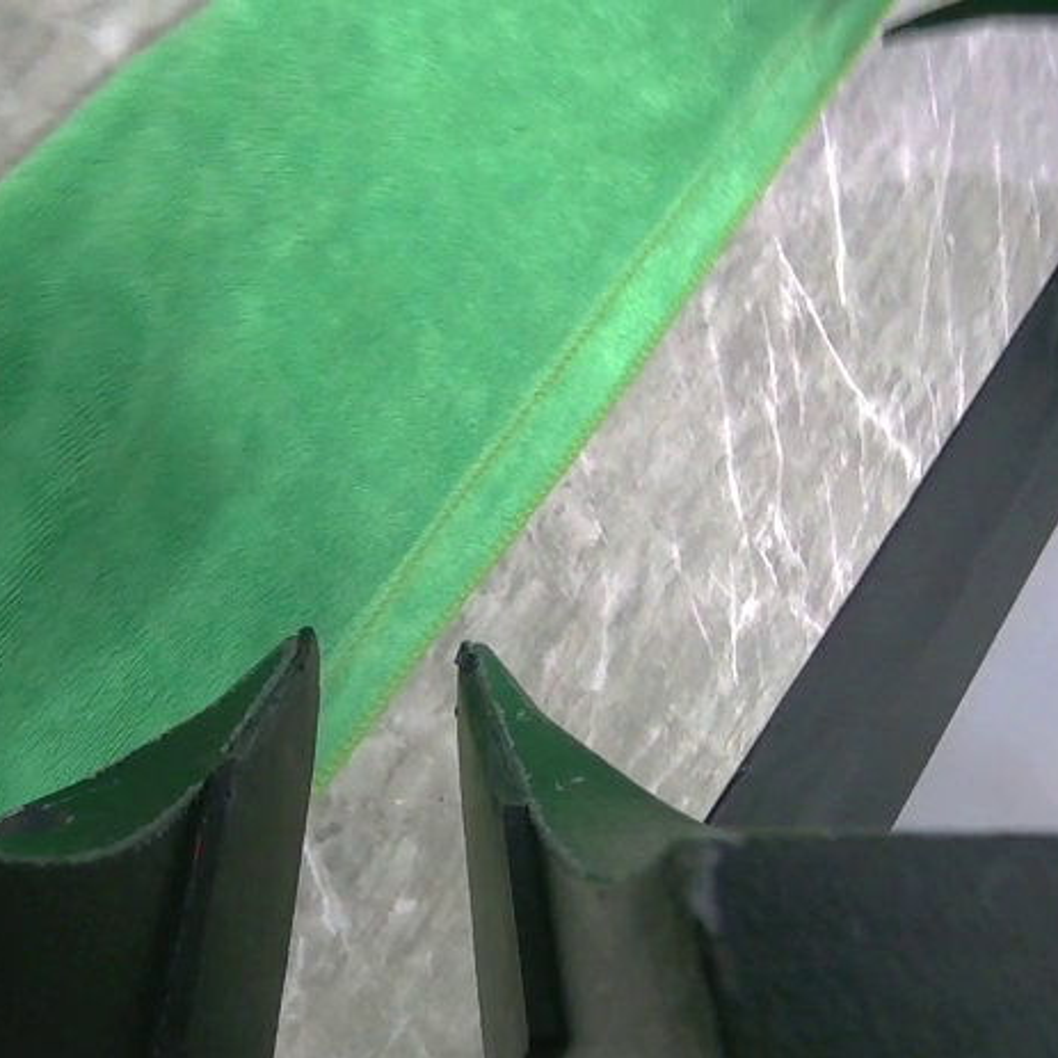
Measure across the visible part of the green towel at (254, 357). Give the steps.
True size: about 15.4 cm
Edge pixels: (54, 134), (467, 593)
Size in pixels = sqrt((467 - 54)^2 + (593 - 134)^2) = 617 px
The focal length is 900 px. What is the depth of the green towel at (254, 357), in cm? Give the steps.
Distance from the camera = focal length * true size / size in pixels = 900 * 15.4 / 617 = 22.5 cm
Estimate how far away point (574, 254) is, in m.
0.26
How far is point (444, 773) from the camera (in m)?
0.27
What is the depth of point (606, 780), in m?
0.09
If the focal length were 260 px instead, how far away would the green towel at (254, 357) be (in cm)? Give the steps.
Distance from the camera = focal length * true size / size in pixels = 260 * 15.4 / 617 = 6.5 cm
